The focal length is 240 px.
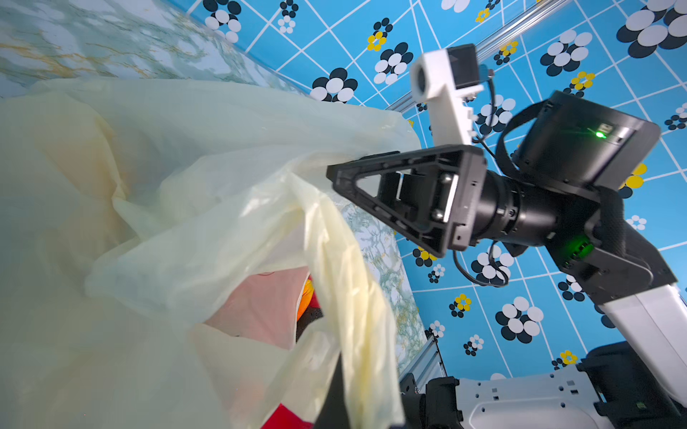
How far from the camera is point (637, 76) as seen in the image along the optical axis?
573mm

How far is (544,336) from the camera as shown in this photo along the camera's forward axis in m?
0.62

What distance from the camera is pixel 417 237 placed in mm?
149

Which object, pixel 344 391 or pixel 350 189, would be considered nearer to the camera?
pixel 344 391

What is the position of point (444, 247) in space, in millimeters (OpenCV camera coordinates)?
(52, 27, 145)

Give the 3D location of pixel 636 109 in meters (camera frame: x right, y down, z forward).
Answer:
(0.662, -0.197, 0.569)

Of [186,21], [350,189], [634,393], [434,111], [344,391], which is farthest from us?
[186,21]

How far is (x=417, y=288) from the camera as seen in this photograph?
806 millimetres

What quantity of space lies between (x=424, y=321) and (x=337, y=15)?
0.85 m

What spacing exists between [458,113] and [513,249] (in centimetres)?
14.0

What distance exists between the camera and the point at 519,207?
19.4 cm

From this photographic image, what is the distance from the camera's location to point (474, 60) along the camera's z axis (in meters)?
0.18

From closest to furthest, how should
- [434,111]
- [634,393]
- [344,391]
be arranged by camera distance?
[344,391] → [434,111] → [634,393]

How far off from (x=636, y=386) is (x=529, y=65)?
72.2 centimetres

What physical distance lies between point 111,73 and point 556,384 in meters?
0.71

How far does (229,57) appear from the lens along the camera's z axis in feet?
1.56

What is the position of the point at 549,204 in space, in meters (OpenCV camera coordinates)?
(0.160, 0.005, 0.202)

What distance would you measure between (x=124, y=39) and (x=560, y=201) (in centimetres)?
54.4

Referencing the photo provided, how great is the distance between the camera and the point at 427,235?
152mm

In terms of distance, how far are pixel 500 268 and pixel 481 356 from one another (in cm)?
24.4

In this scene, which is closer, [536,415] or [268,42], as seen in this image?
[536,415]

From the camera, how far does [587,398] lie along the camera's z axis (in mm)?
312

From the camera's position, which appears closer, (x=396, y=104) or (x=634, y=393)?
(x=634, y=393)
